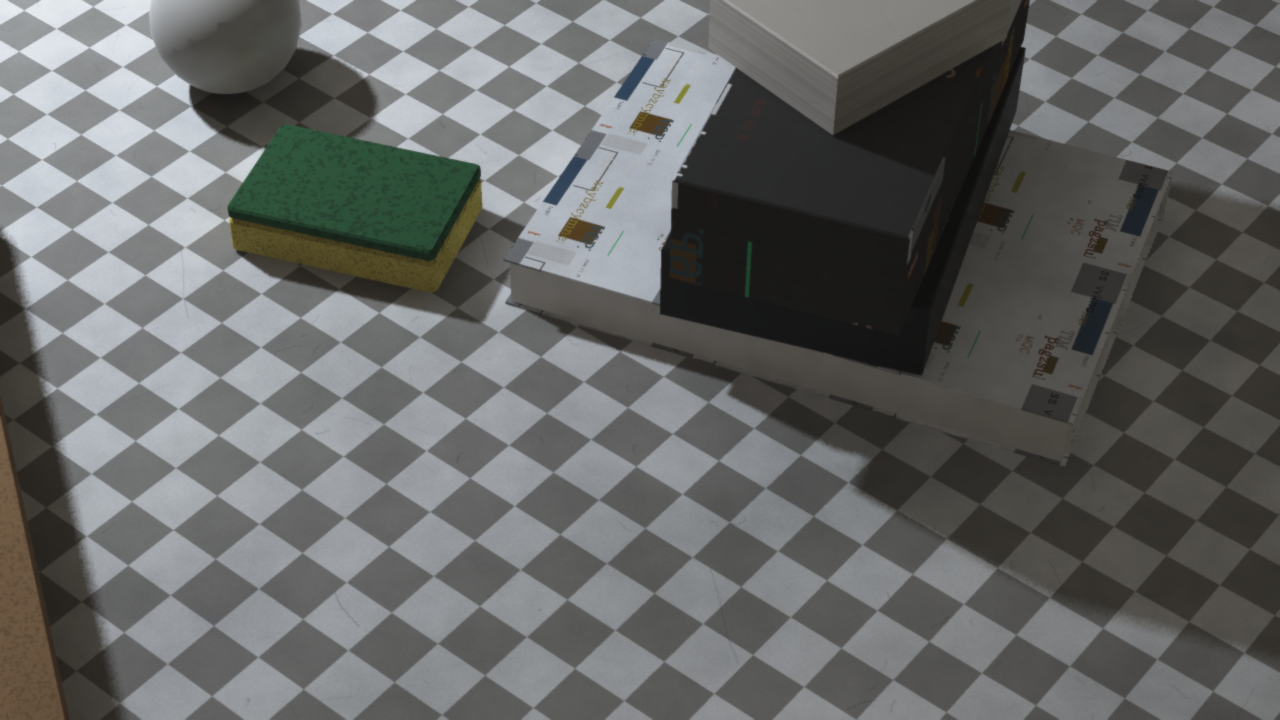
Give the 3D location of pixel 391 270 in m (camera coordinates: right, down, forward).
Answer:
(-0.102, -0.037, 0.996)

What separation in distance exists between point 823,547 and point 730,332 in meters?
0.103

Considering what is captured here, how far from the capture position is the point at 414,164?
3.353 ft

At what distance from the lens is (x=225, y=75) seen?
1061 mm

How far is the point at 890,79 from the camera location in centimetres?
90.9

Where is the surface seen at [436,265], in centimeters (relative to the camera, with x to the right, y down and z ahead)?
(-8.3, -3.9, 99.1)

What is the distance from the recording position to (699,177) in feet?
2.908

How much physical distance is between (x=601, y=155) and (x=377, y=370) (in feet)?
0.458

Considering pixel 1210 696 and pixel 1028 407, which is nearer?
pixel 1210 696

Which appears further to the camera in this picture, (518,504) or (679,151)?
(679,151)

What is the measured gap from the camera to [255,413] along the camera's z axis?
37.41 inches

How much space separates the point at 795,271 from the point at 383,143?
0.253 meters

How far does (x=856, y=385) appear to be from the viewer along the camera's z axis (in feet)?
3.120

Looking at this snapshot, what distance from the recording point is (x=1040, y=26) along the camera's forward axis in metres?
1.137

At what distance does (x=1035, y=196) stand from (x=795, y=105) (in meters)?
0.147

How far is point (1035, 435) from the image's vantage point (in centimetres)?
93.1

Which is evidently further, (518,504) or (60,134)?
(60,134)

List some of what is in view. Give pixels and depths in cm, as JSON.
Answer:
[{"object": "sponge", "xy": [356, 207], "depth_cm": 100.2}]
